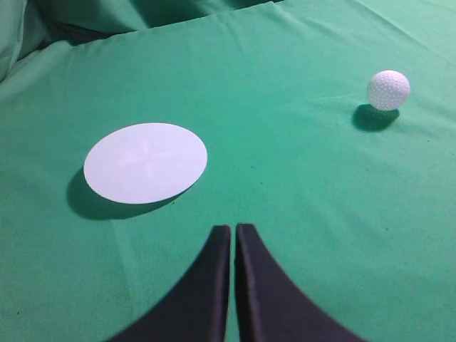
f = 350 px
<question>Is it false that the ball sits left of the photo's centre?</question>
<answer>yes</answer>
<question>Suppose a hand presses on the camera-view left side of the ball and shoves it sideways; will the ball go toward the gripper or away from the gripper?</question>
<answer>away from the gripper</answer>
